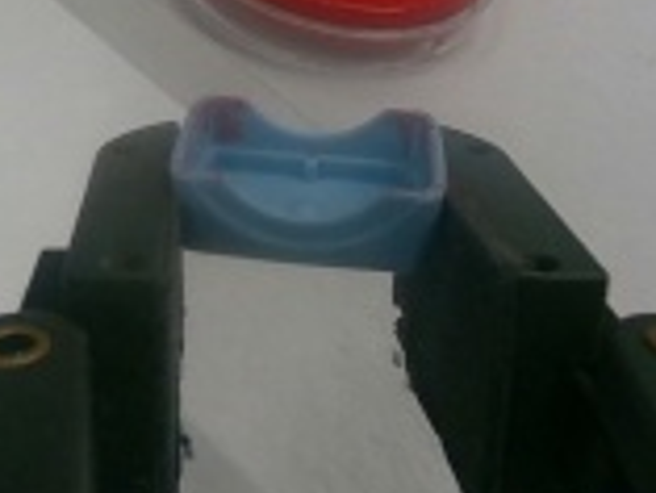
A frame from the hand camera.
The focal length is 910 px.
Weighing the spot at (595,18) against the spot at (277,344) for camera distance, the nearer is the spot at (277,344).
Weighing the spot at (628,302) against the spot at (252,428) for camera distance, the nearer is the spot at (252,428).
Weighing the spot at (578,290) against the spot at (465,94) for camera distance, the nearer is the spot at (578,290).
The range from the camera to the spot at (206,444) is 14.1 centimeters.
